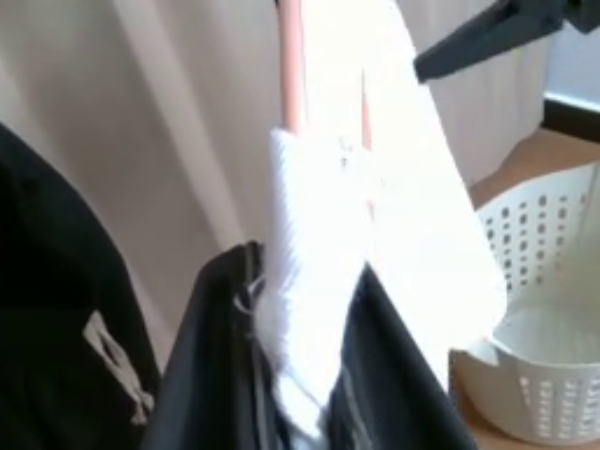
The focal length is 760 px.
From the viewpoint, the point at (x=577, y=134) is farther than the point at (x=449, y=17) by approximately 39.7 centimeters.
Looking at the point at (x=243, y=92) and the point at (x=533, y=336), what sits nearer the lens is the point at (x=243, y=92).
The distance from the camera to the point at (x=208, y=236) is 104.1 centimeters.
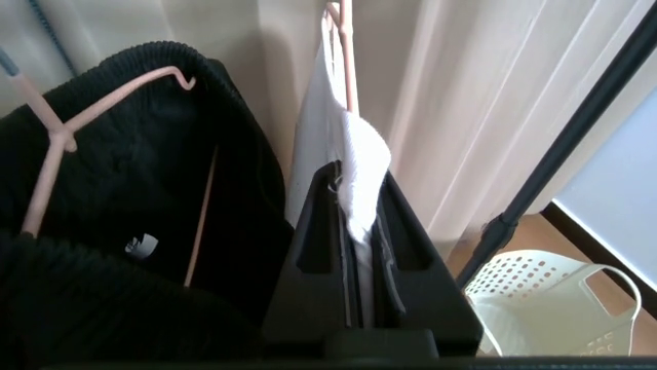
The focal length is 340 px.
From the viewpoint, the point at (x=628, y=229) is farther than the point at (x=631, y=47) by approximately 84.9 centimeters.
Looking at the point at (x=368, y=17) and the point at (x=35, y=52), what sits nearer the lens is the point at (x=35, y=52).
The distance from the camera to the point at (x=613, y=162) is 104.0 centimeters.
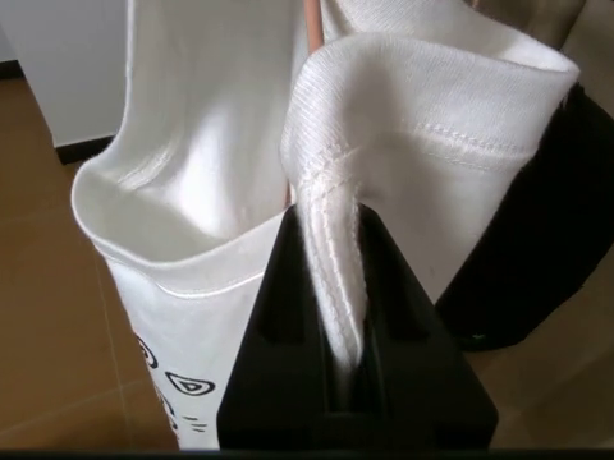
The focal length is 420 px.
From the viewpoint, the point at (x=40, y=238) is farther than the point at (x=480, y=187) by approximately 123.7 centimeters.
Looking at the point at (x=600, y=119) and the point at (x=55, y=196), what sits nearer the lens is the point at (x=600, y=119).
The distance from the camera to the point at (x=411, y=136) is 13.6 centimeters.
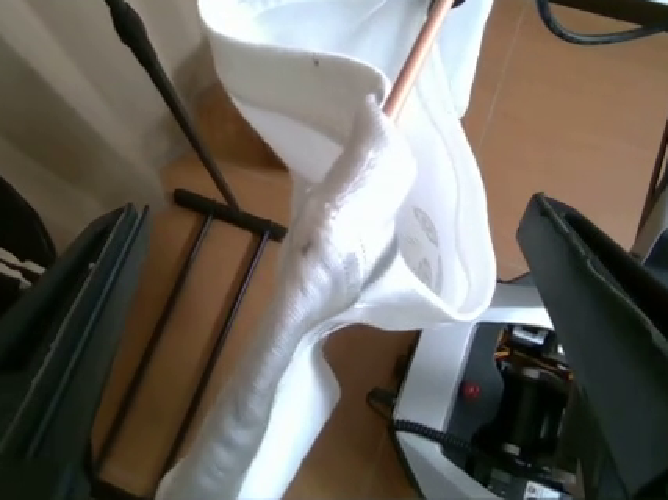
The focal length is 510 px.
Looking at the point at (x=654, y=255) and the point at (x=346, y=419), what sits nearer the lens is the point at (x=654, y=255).
The distance from the camera to the point at (x=207, y=388) is 124.0 centimeters.
